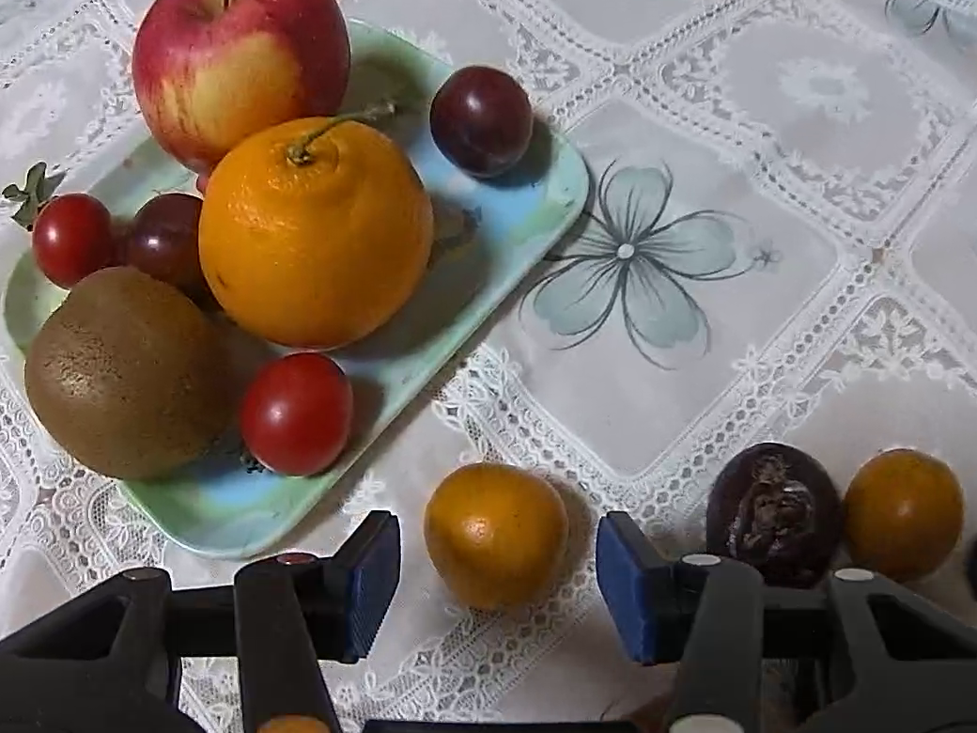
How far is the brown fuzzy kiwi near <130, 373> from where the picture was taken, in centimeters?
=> 16 cm
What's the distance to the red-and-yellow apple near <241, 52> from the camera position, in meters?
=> 0.18 m
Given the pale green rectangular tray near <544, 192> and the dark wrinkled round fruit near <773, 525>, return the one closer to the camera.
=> the dark wrinkled round fruit
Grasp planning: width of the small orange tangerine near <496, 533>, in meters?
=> 0.04 m
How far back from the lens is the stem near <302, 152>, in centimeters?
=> 16 cm
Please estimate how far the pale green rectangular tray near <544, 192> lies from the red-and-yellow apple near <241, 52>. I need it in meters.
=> 0.11 m
